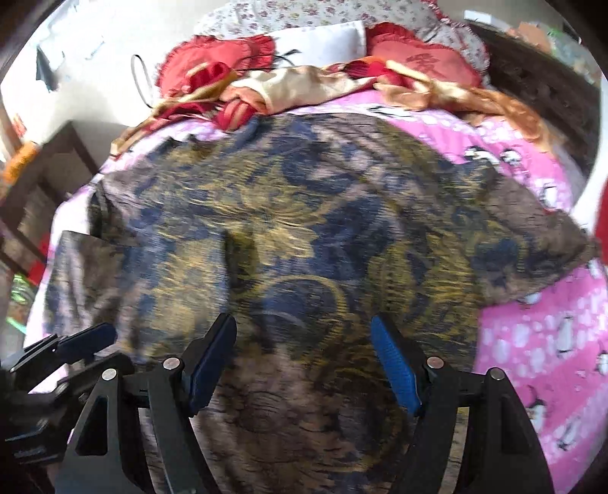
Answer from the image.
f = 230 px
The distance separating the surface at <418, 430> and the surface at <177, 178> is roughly 0.231 m.
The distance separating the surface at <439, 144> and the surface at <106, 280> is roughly 0.388 m.
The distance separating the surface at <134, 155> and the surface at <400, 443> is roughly 0.453 m.
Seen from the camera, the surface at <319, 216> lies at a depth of 0.158 m.
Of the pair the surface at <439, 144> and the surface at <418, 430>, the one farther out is the surface at <439, 144>.
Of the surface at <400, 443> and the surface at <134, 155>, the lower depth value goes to the surface at <400, 443>.
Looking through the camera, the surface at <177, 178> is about 0.180 m away.
